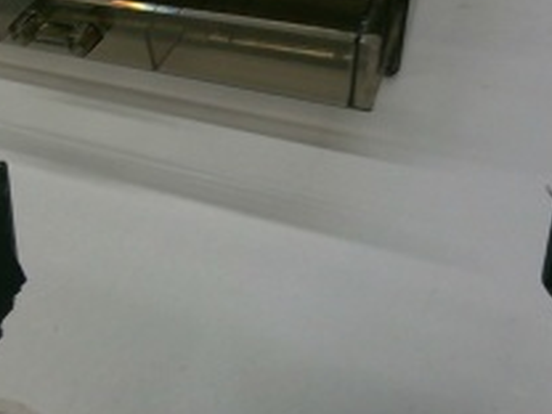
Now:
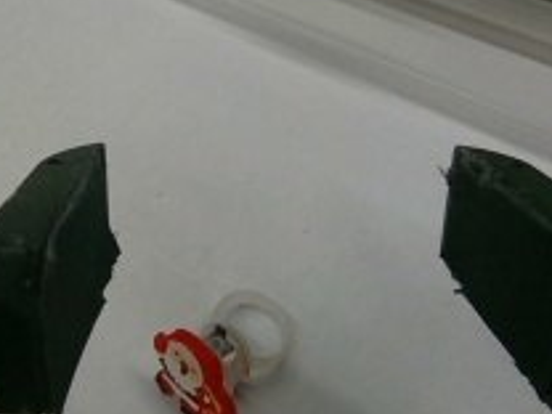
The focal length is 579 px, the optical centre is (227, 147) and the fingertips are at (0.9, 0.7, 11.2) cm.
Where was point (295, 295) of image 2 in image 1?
[41, 394]
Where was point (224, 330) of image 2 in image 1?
out of view
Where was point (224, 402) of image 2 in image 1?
out of view
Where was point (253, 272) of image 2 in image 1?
[5, 379]
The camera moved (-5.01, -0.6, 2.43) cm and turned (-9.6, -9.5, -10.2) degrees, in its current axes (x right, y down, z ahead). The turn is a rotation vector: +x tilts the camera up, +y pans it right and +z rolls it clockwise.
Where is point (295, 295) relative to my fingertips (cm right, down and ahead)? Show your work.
Match in image 1: (41, 394)
Lens distortion: small
Without the rotation = (41, 394) rotated by (9.6, 9.5, 10.2) degrees = (120, 254)
Shift in x = 120 - 295 = -175 px
Pixels from centre = 120 - 227 = -107 px
Depth = (focal length * move right - pixels from centre * move ahead) / shift = (579 * (-5.01) - (-107) * 2.43) / (-175) = (-2900.79 - (-260.01)) / (-175) = -2640.78 / (-175) = 15.1 cm
Right of the camera = (x - centre x) * depth / focal length = (295 - 227) * 15.1 / 579 = 1.8 cm
Down from the camera = (y - centre y) * depth / focal length = (295 - 147) * 15.1 / 579 = 3.9 cm
From the fingertips = (right, down, depth) - fingertips = (1.8, 3.9, 15.1) - (0.9, 0.7, 11.2) = (0.9, 3.2, 3.9) cm
Between the fingers? no
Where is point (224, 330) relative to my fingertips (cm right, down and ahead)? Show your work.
Match in image 1: out of view, so can't triangulate
Depth ~ 13.1 cm
Right of the camera = (x - centre x) * depth / focal length = (224 - 227) * 13.1 / 579 = -0.1 cm
Down from the camera = (y - centre y) * depth / focal length = (330 - 147) * 13.1 / 579 = 4.1 cm
From the fingertips = (right, down, depth) - fingertips = (-0.1, 4.1, 13.1) - (0.9, 0.7, 11.2) = (-1.0, 3.4, 1.9) cm
Between the fingers? no
